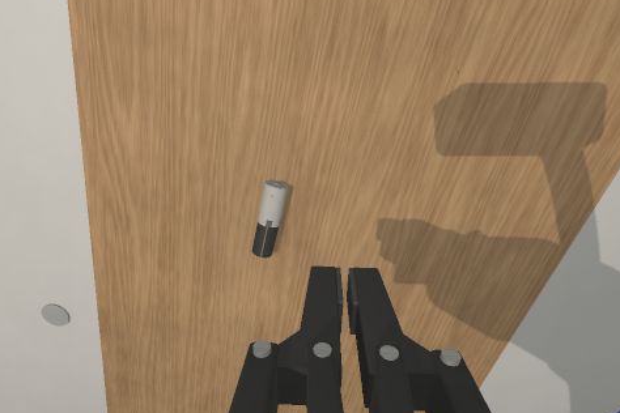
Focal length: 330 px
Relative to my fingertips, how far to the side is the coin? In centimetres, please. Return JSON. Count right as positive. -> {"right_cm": -22.2}
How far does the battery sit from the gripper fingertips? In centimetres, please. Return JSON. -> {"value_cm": 9.5}
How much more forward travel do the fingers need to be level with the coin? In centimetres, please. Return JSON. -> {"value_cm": 9.6}
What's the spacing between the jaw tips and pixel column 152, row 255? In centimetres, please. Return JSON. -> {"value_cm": 17.0}
